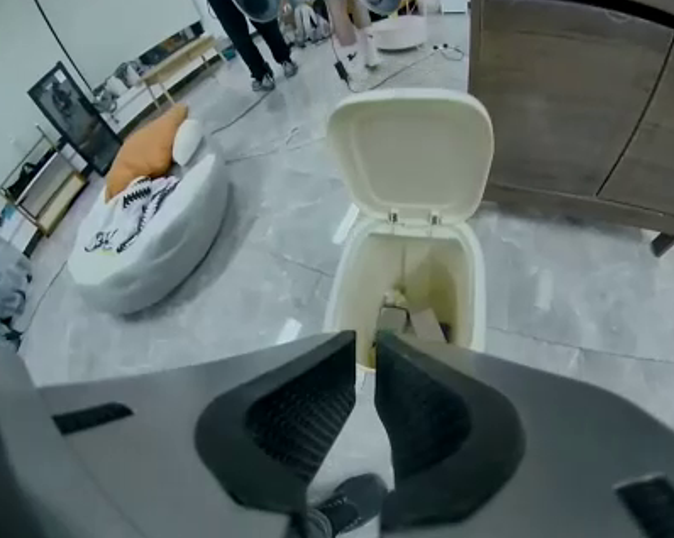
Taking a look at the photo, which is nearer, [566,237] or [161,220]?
[566,237]

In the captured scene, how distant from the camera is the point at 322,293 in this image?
2.756 ft

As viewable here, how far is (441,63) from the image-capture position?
1274 millimetres

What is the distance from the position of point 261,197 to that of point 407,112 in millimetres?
1017

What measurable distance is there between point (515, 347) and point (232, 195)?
1.28 meters

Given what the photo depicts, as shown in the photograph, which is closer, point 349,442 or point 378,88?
point 349,442

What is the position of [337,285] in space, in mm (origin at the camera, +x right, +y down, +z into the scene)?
(1, 24, 386)

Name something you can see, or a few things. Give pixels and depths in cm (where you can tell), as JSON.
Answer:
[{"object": "wooden cabinet", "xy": [605, 107]}, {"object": "bin", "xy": [412, 276], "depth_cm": 60.8}]

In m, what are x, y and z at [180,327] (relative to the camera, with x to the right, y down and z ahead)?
(-0.599, 0.240, 0.941)

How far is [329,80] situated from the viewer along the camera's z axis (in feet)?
4.95

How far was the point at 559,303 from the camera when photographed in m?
0.60

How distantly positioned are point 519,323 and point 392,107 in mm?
690

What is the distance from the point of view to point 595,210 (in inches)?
19.61

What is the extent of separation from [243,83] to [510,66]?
243.7cm

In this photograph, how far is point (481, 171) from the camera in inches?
9.85

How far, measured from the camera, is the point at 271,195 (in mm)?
1109

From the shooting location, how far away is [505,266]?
0.69m

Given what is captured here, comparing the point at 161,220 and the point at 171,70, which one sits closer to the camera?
the point at 161,220
